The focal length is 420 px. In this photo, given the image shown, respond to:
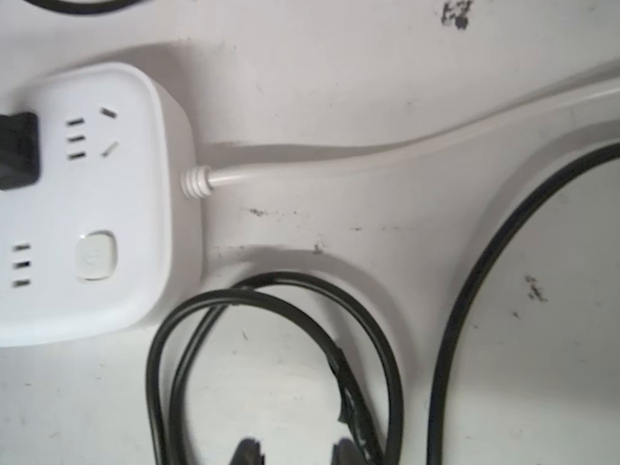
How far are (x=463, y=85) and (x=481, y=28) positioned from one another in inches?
0.89

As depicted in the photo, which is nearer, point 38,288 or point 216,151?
point 38,288

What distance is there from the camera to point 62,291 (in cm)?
15.1

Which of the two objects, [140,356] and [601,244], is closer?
[601,244]

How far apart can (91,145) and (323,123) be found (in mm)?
90

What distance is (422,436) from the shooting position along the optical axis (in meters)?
0.152

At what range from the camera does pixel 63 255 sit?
0.501 feet

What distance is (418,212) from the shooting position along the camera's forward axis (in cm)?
16.2

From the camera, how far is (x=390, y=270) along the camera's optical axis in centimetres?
16.1

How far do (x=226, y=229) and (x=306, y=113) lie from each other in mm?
56

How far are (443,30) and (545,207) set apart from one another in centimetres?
7.5

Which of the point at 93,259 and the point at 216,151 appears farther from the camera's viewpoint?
the point at 216,151

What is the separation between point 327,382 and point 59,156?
0.424 feet

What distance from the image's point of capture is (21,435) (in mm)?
180

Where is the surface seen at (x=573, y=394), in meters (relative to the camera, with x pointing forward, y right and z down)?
(0.146, 0.087, 0.050)

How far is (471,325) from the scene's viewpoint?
0.154 m

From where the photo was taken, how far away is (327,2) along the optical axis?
0.178 meters

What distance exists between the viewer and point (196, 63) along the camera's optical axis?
0.186 m

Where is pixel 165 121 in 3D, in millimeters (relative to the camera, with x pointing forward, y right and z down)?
(155, -54, -39)

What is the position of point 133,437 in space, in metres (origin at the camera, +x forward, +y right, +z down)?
(0.171, -0.072, 0.077)

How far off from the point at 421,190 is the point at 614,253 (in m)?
0.066
